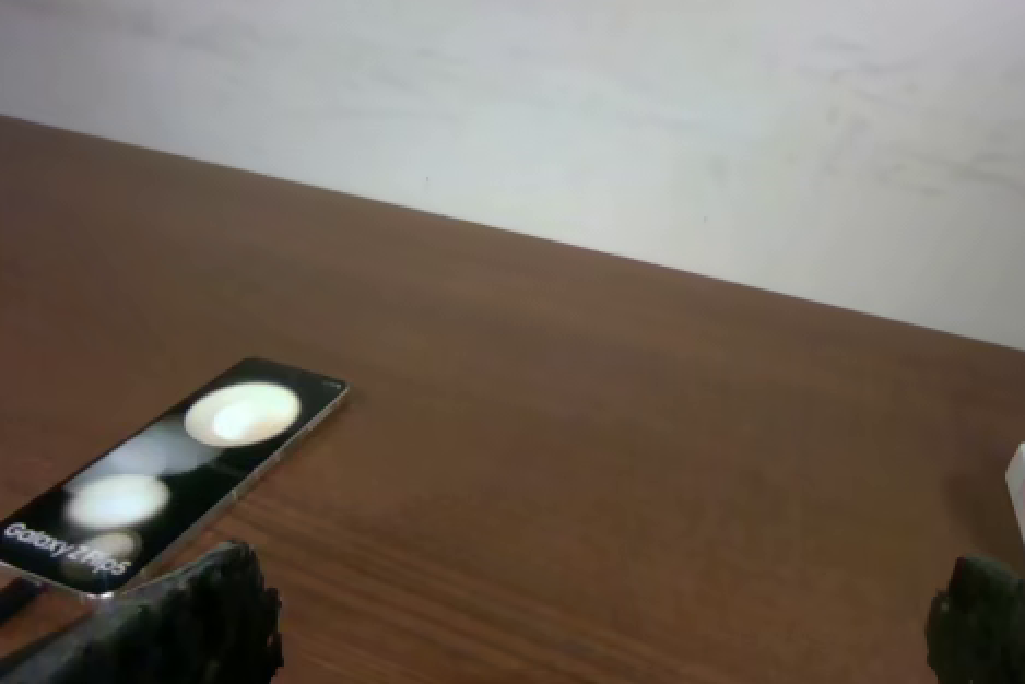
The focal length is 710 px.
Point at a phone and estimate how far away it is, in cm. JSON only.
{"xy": [84, 540], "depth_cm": 29.4}
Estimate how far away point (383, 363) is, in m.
0.450
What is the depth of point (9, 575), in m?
0.282
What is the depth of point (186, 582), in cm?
7.9
